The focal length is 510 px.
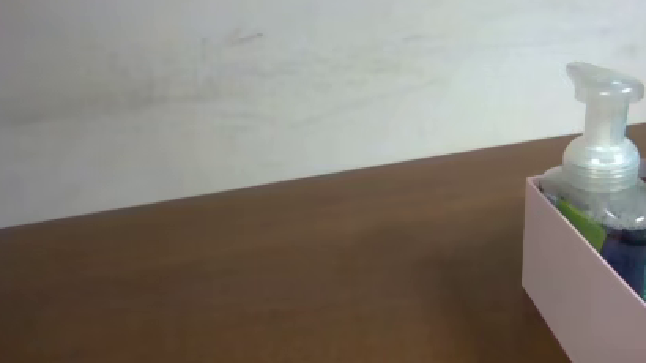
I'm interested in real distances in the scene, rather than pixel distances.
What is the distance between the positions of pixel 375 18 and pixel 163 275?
13.52 inches

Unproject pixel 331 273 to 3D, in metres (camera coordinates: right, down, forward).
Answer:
(0.008, 0.079, 0.438)

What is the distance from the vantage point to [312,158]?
0.628 metres

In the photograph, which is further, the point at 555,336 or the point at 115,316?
the point at 115,316

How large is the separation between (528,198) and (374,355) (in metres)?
0.152

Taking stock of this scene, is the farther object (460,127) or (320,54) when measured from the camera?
(460,127)

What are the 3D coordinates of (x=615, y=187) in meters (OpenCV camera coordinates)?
(0.166, 0.003, 0.274)

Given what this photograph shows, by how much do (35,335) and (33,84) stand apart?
0.275 m

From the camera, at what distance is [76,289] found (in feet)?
1.586

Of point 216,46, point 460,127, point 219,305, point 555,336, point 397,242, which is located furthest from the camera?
point 460,127

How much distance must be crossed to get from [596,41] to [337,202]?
36.4 cm

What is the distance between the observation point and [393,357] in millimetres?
335

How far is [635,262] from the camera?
0.277m

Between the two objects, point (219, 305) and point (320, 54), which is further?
point (320, 54)

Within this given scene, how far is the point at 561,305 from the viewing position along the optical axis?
0.989 ft

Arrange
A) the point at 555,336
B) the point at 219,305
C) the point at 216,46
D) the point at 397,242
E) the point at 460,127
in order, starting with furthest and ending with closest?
1. the point at 460,127
2. the point at 216,46
3. the point at 397,242
4. the point at 219,305
5. the point at 555,336

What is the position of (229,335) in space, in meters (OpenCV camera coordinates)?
(-0.069, 0.116, 0.387)

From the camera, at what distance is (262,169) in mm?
630

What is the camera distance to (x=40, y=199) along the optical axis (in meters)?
0.626

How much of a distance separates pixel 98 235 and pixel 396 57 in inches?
14.95

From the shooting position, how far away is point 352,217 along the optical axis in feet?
1.722

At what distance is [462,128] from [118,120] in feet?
1.294

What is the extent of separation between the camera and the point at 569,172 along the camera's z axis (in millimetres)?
290
